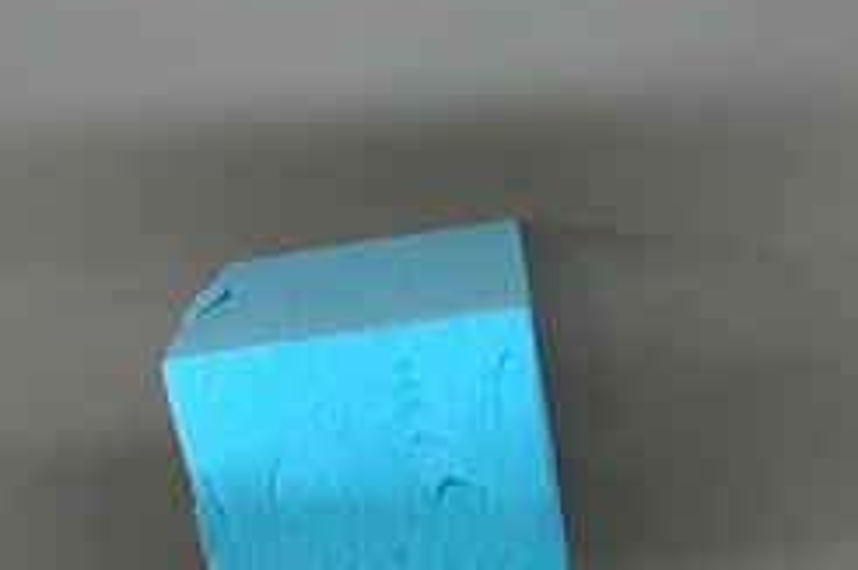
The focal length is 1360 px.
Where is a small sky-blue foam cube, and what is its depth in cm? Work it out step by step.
Location: (358, 410)
Edge pixels: (195, 486), (548, 433)
Apparent size = √((548 − 195)² + (486 − 433)²) = 357 px
True size ≈ 5.6 cm
Distance = focal length × true size / apparent size = 1360 × 5.6 / 357 = 21.3 cm
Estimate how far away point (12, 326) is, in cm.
27.2
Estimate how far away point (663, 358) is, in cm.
27.5
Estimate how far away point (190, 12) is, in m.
0.262
